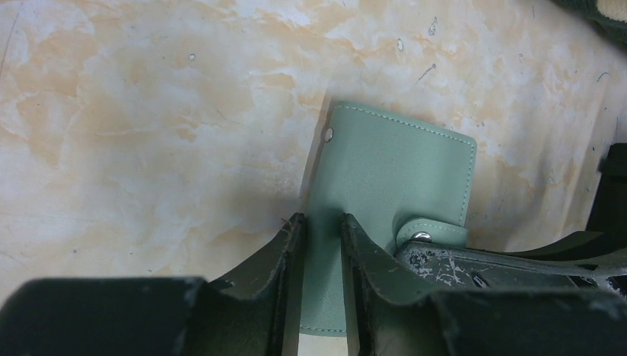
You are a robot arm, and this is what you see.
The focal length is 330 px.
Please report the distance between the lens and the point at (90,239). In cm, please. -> About 11.9 cm from the camera.
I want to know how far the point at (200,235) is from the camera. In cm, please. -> About 13.5 cm.
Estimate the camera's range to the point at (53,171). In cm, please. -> The camera is 11.2 cm from the point at (53,171).
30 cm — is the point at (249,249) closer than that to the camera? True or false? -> true
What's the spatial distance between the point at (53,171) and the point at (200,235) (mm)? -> That's roughly 54 mm.
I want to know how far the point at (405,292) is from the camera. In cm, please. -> It's roughly 6.6 cm from the lens.
